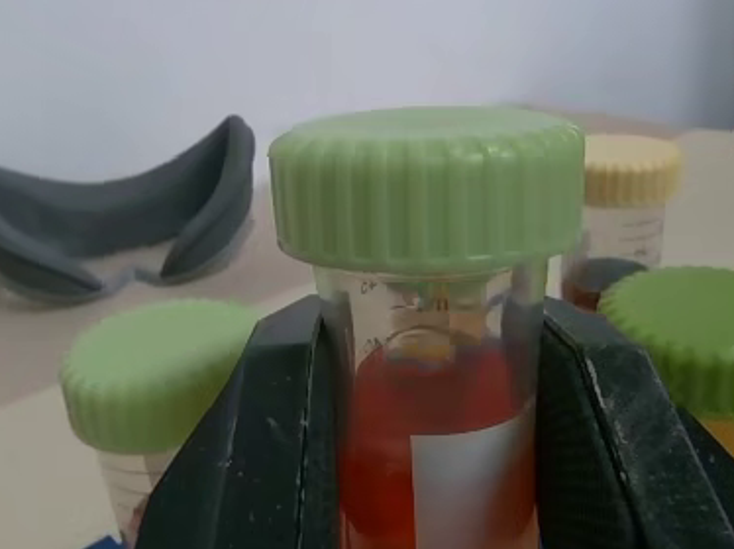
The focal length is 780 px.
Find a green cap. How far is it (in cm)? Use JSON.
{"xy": [409, 191], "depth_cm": 6.9}
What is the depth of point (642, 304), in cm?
13.4
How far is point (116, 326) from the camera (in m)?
0.14
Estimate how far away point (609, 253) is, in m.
0.21
